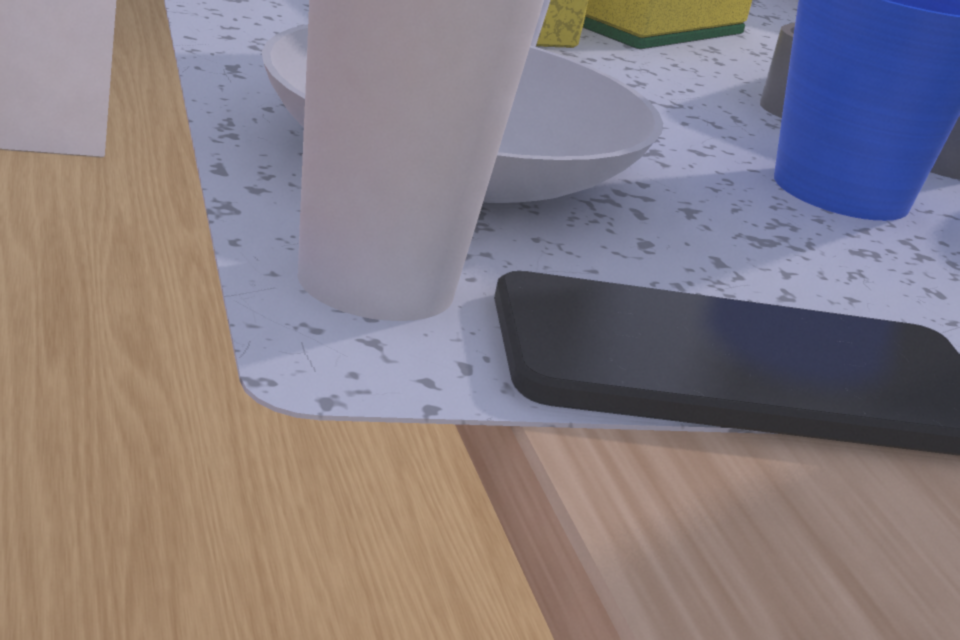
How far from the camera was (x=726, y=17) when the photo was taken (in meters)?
0.782

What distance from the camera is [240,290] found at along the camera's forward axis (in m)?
0.400

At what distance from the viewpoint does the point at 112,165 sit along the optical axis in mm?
2543

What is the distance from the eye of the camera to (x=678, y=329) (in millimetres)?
412

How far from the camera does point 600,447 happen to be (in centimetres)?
36.2

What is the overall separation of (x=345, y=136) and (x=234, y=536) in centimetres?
131.5

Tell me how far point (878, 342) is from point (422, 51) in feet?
0.558

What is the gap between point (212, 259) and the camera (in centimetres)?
227.4

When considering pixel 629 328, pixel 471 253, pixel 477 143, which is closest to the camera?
pixel 477 143

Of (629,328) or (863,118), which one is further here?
(863,118)

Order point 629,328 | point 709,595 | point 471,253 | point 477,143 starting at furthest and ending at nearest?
point 471,253 > point 629,328 > point 477,143 > point 709,595

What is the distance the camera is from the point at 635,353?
392 millimetres

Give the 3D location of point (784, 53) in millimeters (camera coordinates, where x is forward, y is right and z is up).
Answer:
(657, 141, 123)

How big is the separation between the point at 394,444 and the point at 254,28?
127.6cm

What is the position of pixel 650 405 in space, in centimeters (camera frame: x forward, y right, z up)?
(37.4, 4.5, -2.3)

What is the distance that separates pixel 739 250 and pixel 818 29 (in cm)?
9.8

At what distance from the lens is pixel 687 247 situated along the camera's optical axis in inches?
19.45

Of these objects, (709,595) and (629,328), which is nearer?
(709,595)

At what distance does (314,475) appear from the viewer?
1775 mm

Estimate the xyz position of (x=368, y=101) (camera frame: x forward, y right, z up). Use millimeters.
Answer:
(368, -29, 57)

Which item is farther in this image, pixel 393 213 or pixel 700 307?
pixel 700 307

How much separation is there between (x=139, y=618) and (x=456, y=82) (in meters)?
1.222

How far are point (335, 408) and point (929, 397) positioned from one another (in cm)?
17.1
